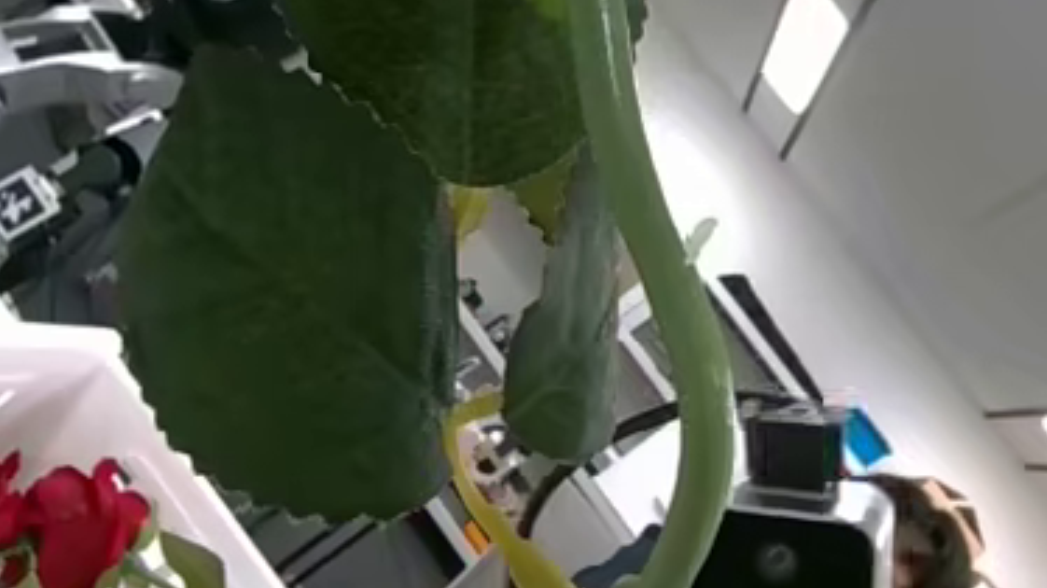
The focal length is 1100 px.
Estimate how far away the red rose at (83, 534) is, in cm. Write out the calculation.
Actual size ≈ 6.0 cm
Edge pixels: (40, 478), (108, 567)
Size in the image = sqrt((108 - 40)^2 + (567 - 478)^2) = 112 px
Distance from the camera = focal length * actual size / size in the image = 1100 * 6.0 / 112 = 58.9 cm
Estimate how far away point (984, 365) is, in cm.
570.2
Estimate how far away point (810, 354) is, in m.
5.990
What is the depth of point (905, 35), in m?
4.258
